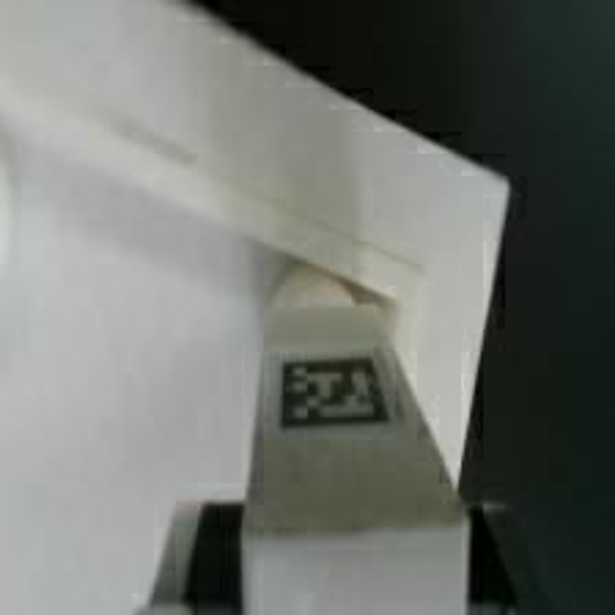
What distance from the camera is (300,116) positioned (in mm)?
115

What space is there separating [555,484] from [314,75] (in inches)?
5.04

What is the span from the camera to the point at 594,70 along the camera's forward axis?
0.15m

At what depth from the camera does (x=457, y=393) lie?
0.423ft

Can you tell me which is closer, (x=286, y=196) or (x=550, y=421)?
(x=286, y=196)

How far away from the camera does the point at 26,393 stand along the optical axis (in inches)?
5.51

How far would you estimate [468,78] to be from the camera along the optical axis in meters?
0.15

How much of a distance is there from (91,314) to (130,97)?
49mm

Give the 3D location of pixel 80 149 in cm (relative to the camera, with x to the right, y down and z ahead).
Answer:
(-5.9, -2.2, 11.0)

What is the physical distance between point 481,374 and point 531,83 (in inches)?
2.37

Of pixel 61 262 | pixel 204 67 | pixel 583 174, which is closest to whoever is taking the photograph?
pixel 204 67

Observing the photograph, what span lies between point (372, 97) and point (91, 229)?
9.3cm

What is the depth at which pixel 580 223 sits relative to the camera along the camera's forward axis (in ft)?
0.52

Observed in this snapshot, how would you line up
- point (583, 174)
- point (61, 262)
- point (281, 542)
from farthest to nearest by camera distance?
point (583, 174), point (61, 262), point (281, 542)

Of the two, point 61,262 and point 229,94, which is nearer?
point 229,94

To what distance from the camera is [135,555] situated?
0.15m

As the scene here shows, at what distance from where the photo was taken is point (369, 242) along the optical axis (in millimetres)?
121

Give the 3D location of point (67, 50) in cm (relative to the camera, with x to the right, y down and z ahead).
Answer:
(-6.0, -3.5, 10.7)

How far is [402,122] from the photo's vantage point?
148mm

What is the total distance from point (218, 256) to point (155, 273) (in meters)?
0.02

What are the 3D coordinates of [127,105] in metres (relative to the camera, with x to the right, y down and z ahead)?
(-0.047, -0.028, 0.110)

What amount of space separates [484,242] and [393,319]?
0.03 metres

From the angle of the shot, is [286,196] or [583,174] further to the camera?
[583,174]
